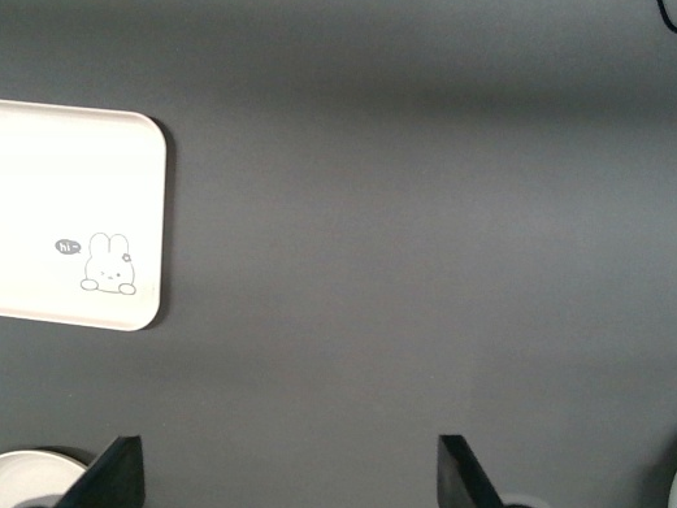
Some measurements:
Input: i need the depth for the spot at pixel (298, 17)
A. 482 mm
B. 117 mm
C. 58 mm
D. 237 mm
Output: A. 482 mm
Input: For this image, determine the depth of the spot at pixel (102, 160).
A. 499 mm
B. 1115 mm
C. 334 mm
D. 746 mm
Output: A. 499 mm
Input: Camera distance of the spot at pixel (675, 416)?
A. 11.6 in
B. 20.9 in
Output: B. 20.9 in
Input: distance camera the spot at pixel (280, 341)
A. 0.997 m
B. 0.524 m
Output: B. 0.524 m
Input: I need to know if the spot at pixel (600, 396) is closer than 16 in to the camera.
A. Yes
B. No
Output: B. No
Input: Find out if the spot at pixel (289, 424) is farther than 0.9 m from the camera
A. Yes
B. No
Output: B. No
